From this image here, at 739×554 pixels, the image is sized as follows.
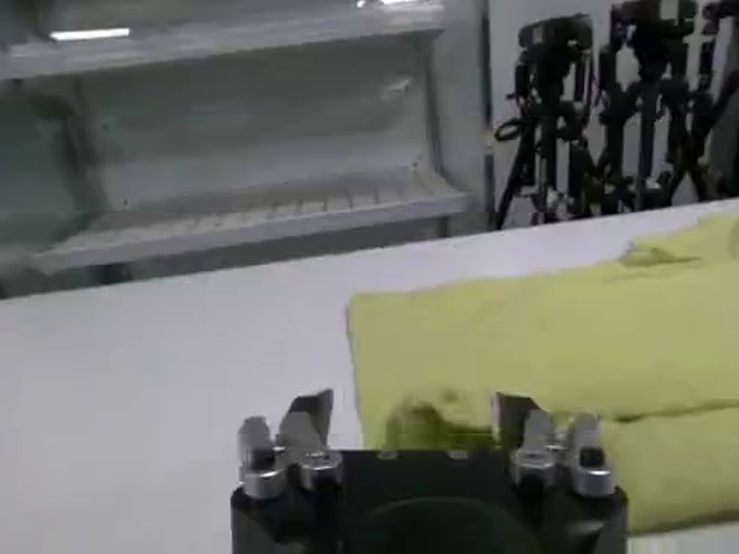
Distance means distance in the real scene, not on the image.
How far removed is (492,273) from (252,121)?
1.021 m

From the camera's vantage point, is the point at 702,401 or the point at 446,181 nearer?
the point at 702,401

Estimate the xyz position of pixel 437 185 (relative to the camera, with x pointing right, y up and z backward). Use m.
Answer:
(0.158, 0.211, -1.155)

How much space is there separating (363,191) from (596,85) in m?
0.606

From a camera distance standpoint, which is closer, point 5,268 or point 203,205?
point 5,268

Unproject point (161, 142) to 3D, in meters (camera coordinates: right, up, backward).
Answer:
(-0.542, 0.351, -1.311)

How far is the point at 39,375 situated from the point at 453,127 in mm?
904

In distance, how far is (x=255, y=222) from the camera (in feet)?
3.476

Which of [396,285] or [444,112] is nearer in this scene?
[396,285]

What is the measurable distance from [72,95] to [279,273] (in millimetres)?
1036

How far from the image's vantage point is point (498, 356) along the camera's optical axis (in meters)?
0.343

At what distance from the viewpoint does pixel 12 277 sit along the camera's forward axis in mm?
967

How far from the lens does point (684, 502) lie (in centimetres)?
21.4

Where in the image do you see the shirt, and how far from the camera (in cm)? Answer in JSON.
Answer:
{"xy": [623, 354], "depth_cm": 32.3}

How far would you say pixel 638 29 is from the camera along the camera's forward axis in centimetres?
115.7

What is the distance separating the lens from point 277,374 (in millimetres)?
361

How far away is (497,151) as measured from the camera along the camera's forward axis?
1450 mm

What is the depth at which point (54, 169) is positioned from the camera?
1.192m
